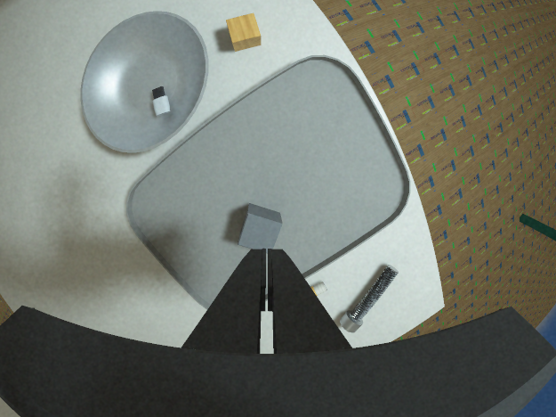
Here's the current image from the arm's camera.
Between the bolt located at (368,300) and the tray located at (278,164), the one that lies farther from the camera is the bolt.
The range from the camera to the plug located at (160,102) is 20.9 cm.
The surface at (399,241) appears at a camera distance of 29.4 cm.
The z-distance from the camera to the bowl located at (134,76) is 20.7 cm.
